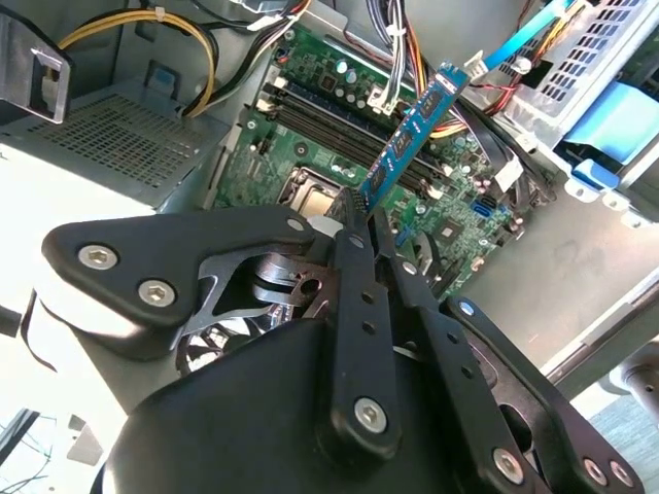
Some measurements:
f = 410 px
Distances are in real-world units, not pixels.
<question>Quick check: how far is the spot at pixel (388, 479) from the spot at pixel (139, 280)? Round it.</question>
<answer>6 cm.</answer>
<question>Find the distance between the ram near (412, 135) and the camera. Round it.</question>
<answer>15 cm.</answer>
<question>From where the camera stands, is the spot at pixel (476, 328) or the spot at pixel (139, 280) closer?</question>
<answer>The spot at pixel (139, 280).</answer>
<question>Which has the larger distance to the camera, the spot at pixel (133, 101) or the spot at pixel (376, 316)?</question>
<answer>The spot at pixel (133, 101).</answer>
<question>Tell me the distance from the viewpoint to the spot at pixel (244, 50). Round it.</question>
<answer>30 cm.</answer>
